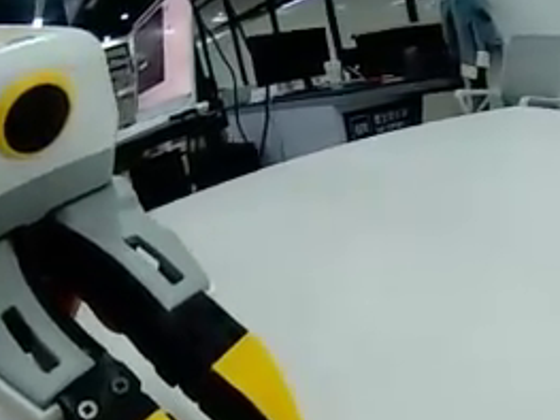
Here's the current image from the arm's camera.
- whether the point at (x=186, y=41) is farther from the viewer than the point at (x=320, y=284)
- Yes
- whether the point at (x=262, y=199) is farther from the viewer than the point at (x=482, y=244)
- Yes
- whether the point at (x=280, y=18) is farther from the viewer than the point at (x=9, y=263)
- Yes
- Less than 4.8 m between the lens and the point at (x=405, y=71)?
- Yes
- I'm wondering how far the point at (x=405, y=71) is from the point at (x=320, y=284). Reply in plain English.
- Around 2.360 m.
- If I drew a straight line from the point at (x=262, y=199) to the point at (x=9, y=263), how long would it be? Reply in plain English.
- ~0.413 m
